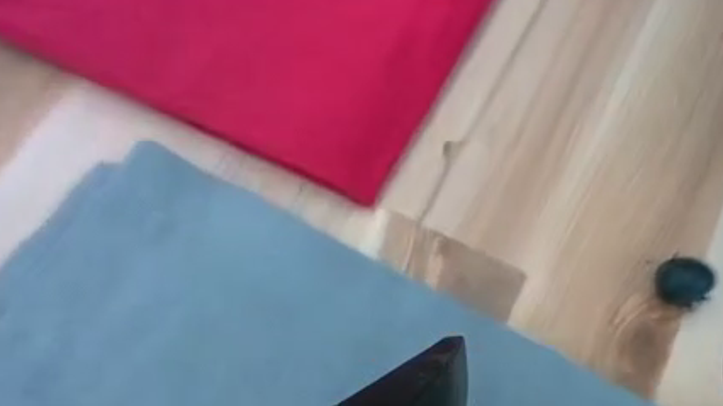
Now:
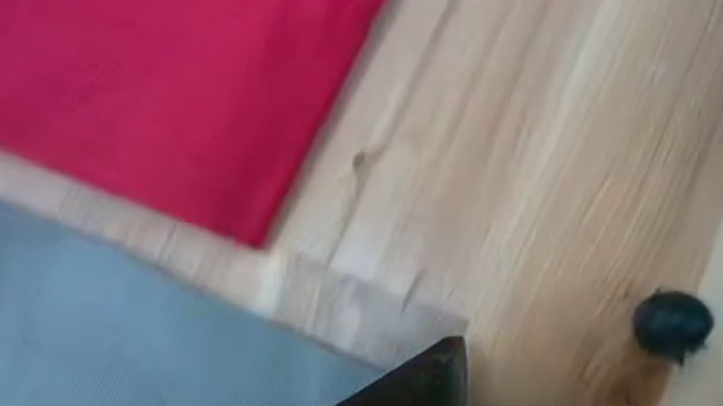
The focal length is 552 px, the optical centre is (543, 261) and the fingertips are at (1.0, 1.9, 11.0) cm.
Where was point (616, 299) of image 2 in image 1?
[641, 263]
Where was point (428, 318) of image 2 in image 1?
[496, 269]
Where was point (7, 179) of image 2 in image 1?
[177, 143]
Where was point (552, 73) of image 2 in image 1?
[595, 97]
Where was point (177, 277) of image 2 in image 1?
[306, 222]
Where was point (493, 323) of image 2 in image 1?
[546, 277]
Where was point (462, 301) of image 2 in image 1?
[522, 259]
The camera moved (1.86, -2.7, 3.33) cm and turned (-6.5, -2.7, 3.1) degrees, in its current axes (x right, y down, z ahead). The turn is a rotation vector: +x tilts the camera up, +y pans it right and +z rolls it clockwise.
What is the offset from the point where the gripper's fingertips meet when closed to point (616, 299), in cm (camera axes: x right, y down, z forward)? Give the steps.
In image 1: (641, 263)
Lens distortion: small
With the camera's turn undone = (641, 263) rotated by (6.5, 2.7, -3.1) degrees = (667, 194)
Parallax in y = 194 − 299 = -105 px
Pixels from centre = 194 − 261 = -67 px
Depth = (focal length × move down − pixels from centre × move ahead) / parallax = (552 × (-2.7) − (-67) × 3.33) / (-105) = (-1490.4 − (-223.11)) / (-105) = -1267.29 / (-105) = 12.1 cm
Right of the camera = (x − centre x) × depth / focal length = (616 − 543) × 12.1 / 552 = 1.6 cm
Down from the camera = (y − centre y) × depth / focal length = (299 − 261) × 12.1 / 552 = 0.8 cm
Offset = (right, down, depth) − fingertips = (1.6, 0.8, 12.1) − (1.0, 1.9, 11.0) = (0.6, -1.1, 1.1) cm
Between the fingers? maybe
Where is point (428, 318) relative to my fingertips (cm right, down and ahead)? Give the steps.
In image 1: (496, 269)
Lens distortion: small
With the camera's turn undone = (496, 269) rotated by (6.5, 2.7, -3.1) degrees = (521, 208)
Parallax in y = 208 − 318 = -110 px
Pixels from centre = 208 − 261 = -53 px
Depth = (focal length × move down − pixels from centre × move ahead) / parallax = (552 × (-2.7) − (-53) × 3.33) / (-110) = (-1490.4 − (-176.49)) / (-110) = -1313.91 / (-110) = 11.9 cm
Right of the camera = (x − centre x) × depth / focal length = (428 − 543) × 11.9 / 552 = -2.5 cm
Down from the camera = (y − centre y) × depth / focal length = (318 − 261) × 11.9 / 552 = 1.2 cm
Offset = (right, down, depth) − fingertips = (-2.5, 1.2, 11.9) − (1.0, 1.9, 11.0) = (-3.5, -0.7, 0.9) cm
Between the fingers? maybe
